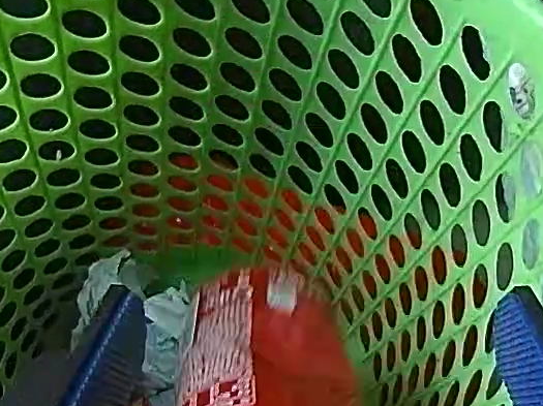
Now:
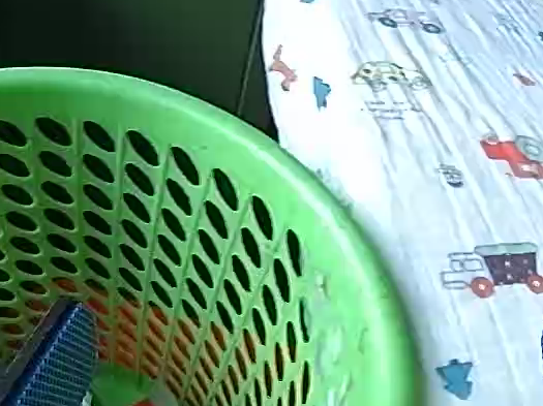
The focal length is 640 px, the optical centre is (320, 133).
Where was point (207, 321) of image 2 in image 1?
[402, 213]
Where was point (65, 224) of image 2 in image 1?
[243, 84]
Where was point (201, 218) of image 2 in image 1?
[430, 86]
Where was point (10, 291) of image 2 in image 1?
[155, 165]
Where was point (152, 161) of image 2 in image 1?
[381, 11]
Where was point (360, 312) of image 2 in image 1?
out of view
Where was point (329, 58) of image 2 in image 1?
out of view
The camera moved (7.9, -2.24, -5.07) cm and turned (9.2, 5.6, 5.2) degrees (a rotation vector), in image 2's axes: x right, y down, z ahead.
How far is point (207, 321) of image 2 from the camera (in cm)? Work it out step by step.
Same point in image 1: (402, 213)
Lens distortion: too large to triangulate
Depth ~ 34.4 cm
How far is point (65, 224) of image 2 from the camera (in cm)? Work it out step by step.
Same point in image 1: (243, 84)
Lens distortion: too large to triangulate
Depth ~ 33.4 cm
